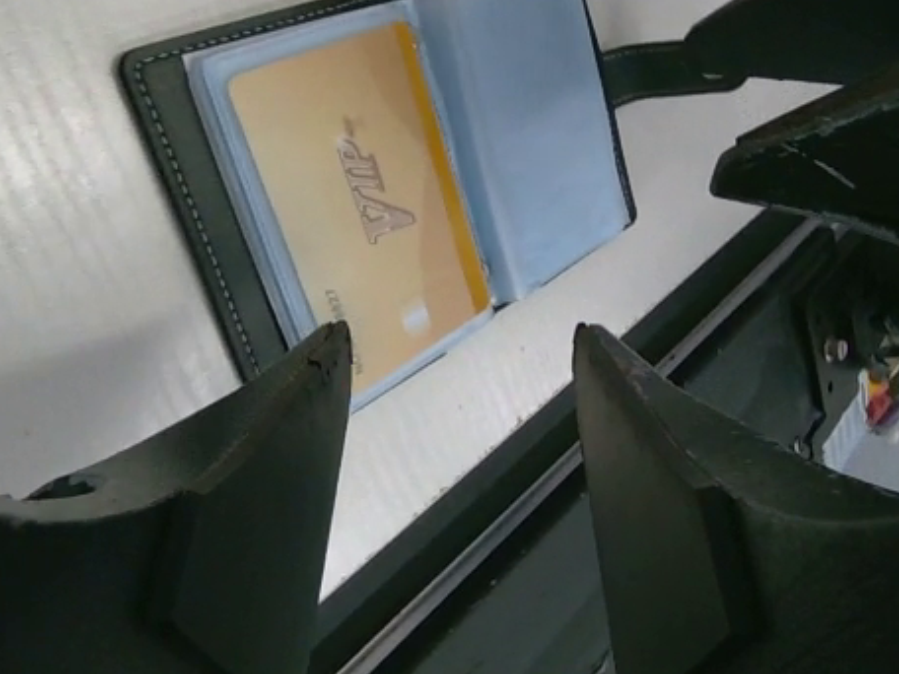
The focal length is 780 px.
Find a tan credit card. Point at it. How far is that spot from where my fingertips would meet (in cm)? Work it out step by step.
Where the fingertips would meet: at (458, 340), depth ≈ 14.9 cm
Tan credit card: at (347, 144), depth ≈ 19.1 cm
Forward = object depth - fingertip depth = 19.1 - 14.9 = 4.2 cm
Right of the fingertips ≈ -2.8 cm
Down from the fingertips ≈ -4.3 cm
Distance = √(forward² + right² + down²) = √(4.2² + (-2.8)² + (-4.3)²) = 6.6 cm
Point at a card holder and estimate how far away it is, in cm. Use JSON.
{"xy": [484, 42], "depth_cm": 21.7}
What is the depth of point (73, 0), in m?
0.156
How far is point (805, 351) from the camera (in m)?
0.384
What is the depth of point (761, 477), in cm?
7.6
